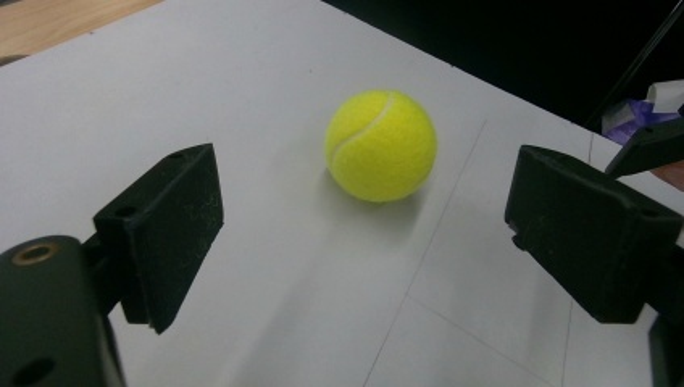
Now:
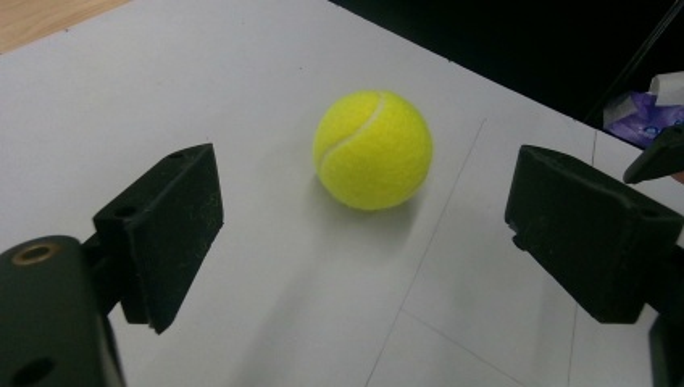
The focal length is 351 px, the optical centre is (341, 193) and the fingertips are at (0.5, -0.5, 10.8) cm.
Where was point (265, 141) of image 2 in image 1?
[276, 138]
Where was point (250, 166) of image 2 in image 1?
[263, 162]
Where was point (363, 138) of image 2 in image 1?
[373, 133]
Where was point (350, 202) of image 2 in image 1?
[359, 194]
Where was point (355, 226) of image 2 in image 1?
[363, 217]
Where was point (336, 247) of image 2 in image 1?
[345, 238]
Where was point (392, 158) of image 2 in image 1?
[400, 152]
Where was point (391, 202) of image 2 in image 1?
[398, 194]
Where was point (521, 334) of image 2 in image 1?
[520, 320]
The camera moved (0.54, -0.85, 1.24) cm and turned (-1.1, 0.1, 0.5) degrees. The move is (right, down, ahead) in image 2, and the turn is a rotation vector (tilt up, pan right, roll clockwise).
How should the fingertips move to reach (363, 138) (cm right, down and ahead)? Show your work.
In image 1: (373, 133)
Lens distortion: small
Corrected for the turn = (373, 133) rotated by (1.1, -0.1, -0.5) degrees = (372, 126)
Parallax in y = 126 − 138 = -12 px
Pixels from centre = 126 − 193 = -67 px
Depth = (focal length × move down − pixels from centre × move ahead) ÷ parallax = (351 × (-0.85) − (-67) × 1.24) ÷ (-12) = (-298.35 − (-83.08)) ÷ (-12) = -215.27 ÷ (-12) = 17.9 cm
Right of the camera = (x − centre x) × depth ÷ focal length = (363 − 341) × 17.9 ÷ 351 = 1.1 cm
Down from the camera = (y − centre y) × depth ÷ focal length = (138 − 193) × 17.9 ÷ 351 = -2.8 cm
From the fingertips = (right, down, depth) − fingertips = (1.1, -2.8, 17.9) − (0.5, -0.5, 10.8) = (0.6, -2.3, 7.1) cm
Between the fingers? no
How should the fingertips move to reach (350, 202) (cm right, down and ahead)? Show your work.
In image 1: (359, 194)
Lens distortion: small
Corrected for the turn = (359, 194) rotated by (1.1, -0.1, -0.5) degrees = (358, 187)
Parallax in y = 187 − 202 = -15 px
Pixels from centre = 187 − 193 = -6 px
Depth = (focal length × move down − pixels from centre × move ahead) ÷ parallax = (351 × (-0.85) − (-6) × 1.24) ÷ (-15) = (-298.35 − (-7.44)) ÷ (-15) = -290.91 ÷ (-15) = 19.4 cm
Right of the camera = (x − centre x) × depth ÷ focal length = (350 − 341) × 19.4 ÷ 351 = 0.5 cm
Down from the camera = (y − centre y) × depth ÷ focal length = (202 − 193) × 19.4 ÷ 351 = 0.5 cm
From the fingertips = (right, down, depth) − fingertips = (0.5, 0.5, 19.4) − (0.5, -0.5, 10.8) = (0.0, 1.0, 8.6) cm
Between the fingers? no
